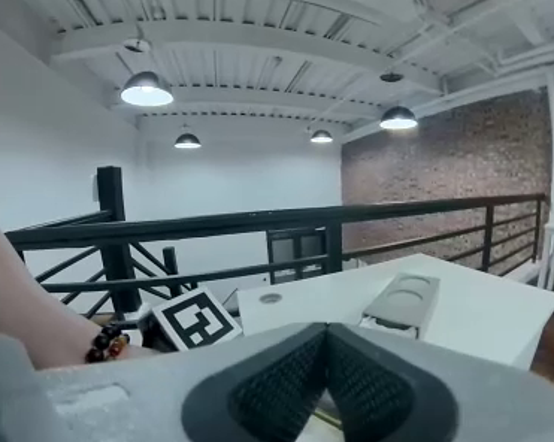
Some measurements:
[request] What's the straight distance from the point at (442, 124) over to the point at (453, 257) in m? A rough figure will do.
[reply] 3.0 m
[request] Distance of the point at (282, 45) from camera < 4.2 m? (yes/no)
[reply] Yes
[request] Less than 6.1 m between the lens and the point at (442, 124)? (yes/no)
[reply] Yes
[request] Is the point at (412, 14) nearer to the point the photo was taken from than the point at (263, 242)? (yes/no)
[reply] Yes
[request] Find the depth of the point at (377, 144). I need it in m. A rough figure will do.
[reply] 4.8 m
[request] what is distance between the point at (230, 200) and the point at (282, 45)
I need it in m. A rough figure will do.
[reply] 4.0 m
